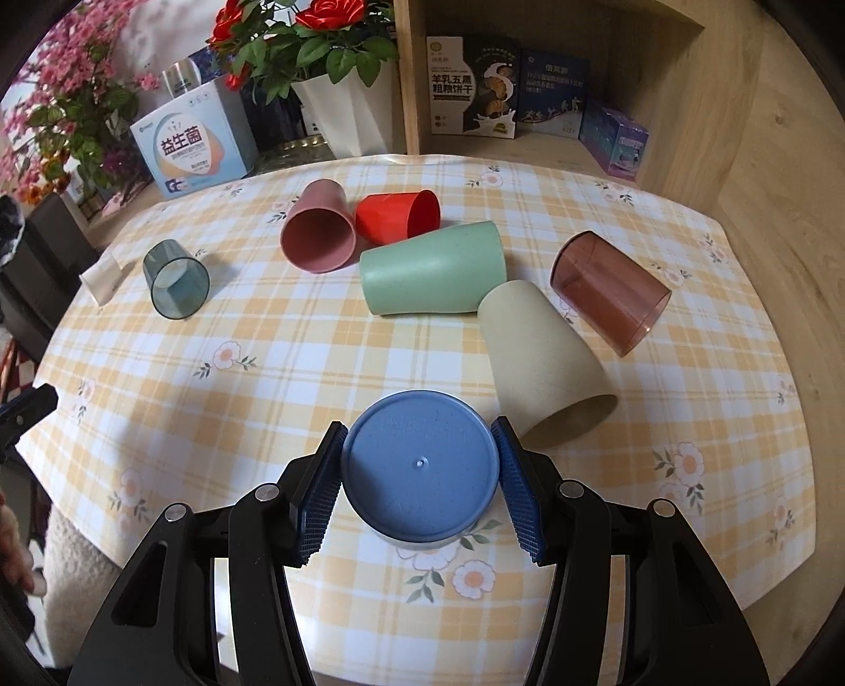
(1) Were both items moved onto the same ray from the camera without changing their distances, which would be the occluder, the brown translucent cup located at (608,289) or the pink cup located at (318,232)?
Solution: the brown translucent cup
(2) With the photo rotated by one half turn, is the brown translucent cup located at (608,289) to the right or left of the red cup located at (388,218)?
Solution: left
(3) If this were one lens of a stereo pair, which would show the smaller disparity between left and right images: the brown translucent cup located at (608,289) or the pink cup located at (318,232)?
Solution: the pink cup
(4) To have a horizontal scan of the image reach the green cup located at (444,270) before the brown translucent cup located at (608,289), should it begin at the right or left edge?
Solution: left
